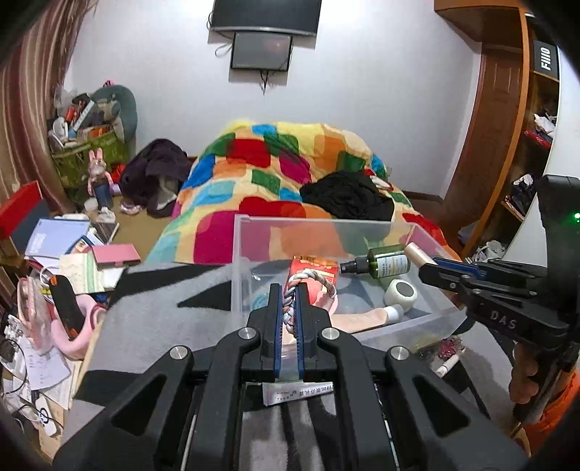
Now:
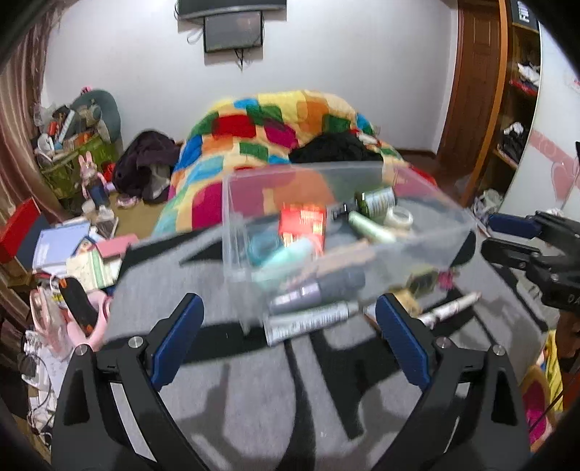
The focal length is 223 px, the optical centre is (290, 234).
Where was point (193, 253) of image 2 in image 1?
[193, 292]
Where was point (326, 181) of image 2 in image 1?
[338, 233]
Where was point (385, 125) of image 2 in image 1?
[397, 166]
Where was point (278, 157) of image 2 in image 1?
[289, 190]
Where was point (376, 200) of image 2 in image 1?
[387, 263]
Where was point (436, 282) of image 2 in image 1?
[438, 351]
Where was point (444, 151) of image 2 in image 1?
[452, 197]
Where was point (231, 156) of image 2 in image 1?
[242, 183]
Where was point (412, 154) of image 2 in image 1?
[420, 198]
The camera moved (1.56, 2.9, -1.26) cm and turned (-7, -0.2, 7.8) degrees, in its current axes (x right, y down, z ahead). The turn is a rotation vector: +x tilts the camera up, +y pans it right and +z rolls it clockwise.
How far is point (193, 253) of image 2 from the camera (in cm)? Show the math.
Same point in image 1: (193, 292)
Lens distortion: too large to triangulate
Estimated depth ≈ 23.9 cm
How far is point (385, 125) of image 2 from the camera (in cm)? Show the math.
Same point in image 1: (397, 166)
Lens distortion: too large to triangulate
Estimated depth ≈ 182.2 cm
